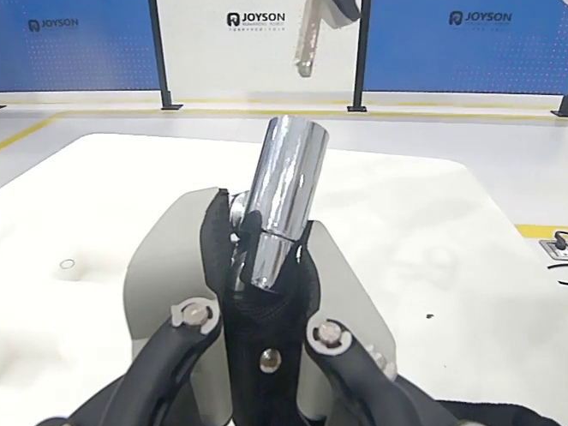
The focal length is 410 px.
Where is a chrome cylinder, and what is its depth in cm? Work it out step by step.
Pixel: (290, 162)
Edges: (257, 287), (301, 118)
Apparent size = sqrt((301 - 257)^2 + (287 - 118)^2) = 175 px
Actual size: about 5.1 cm
Depth = focal length * actual size / apparent size = 410 * 5.1 / 175 = 11.9 cm
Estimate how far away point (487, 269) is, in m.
0.375
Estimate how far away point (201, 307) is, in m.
0.087
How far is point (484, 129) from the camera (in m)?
2.659
